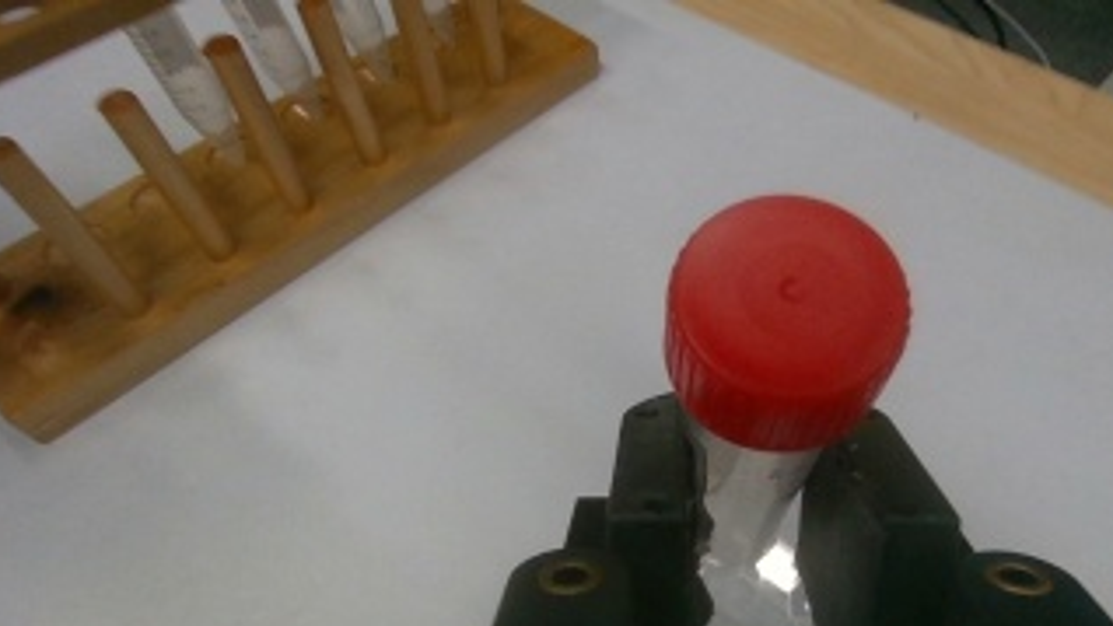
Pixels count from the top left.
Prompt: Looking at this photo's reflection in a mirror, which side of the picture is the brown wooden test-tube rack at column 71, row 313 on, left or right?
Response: Right

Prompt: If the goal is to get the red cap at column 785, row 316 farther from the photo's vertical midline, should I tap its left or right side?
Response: Left

